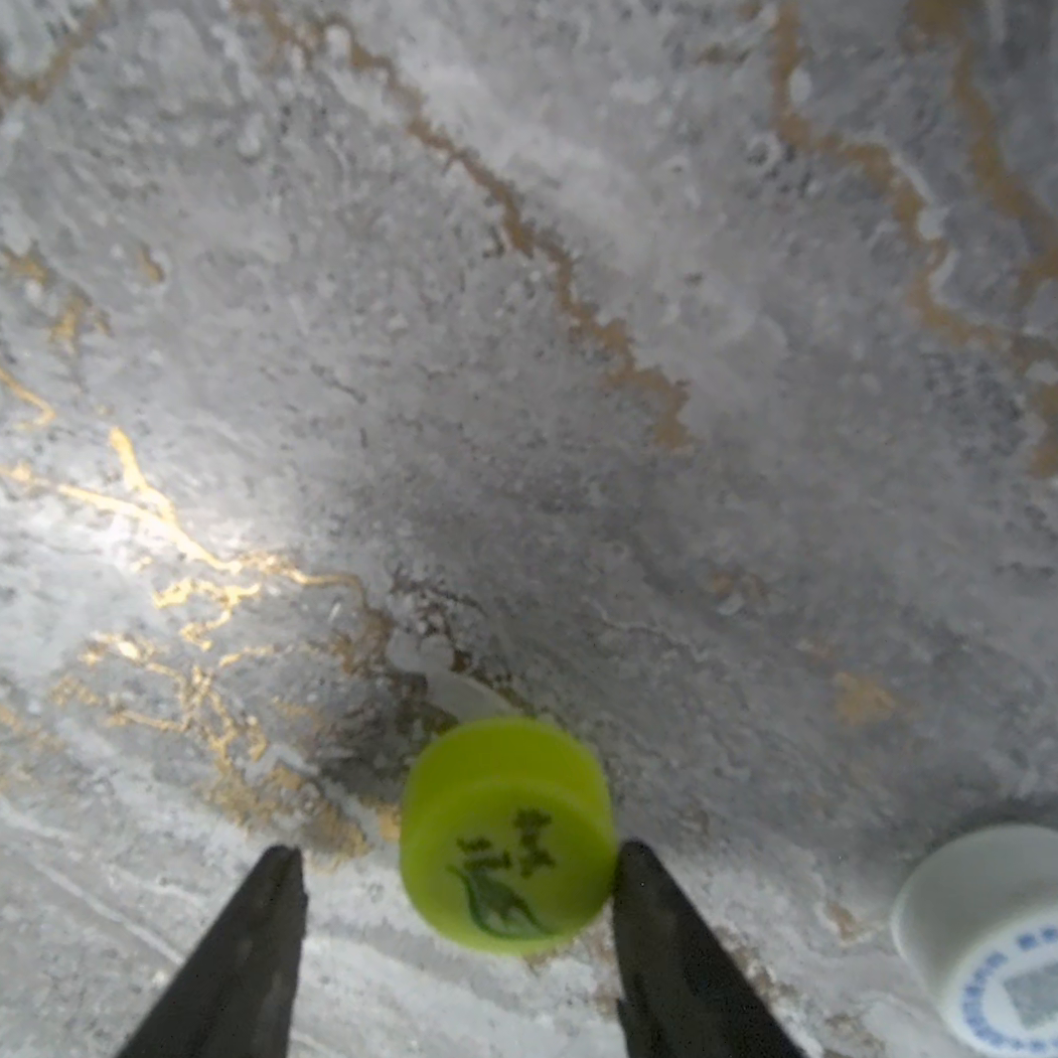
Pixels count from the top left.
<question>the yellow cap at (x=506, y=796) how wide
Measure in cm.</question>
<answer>2.8 cm</answer>
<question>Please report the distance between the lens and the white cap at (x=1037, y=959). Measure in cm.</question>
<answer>9.1 cm</answer>
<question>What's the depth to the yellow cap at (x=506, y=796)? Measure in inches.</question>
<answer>3.3 in</answer>
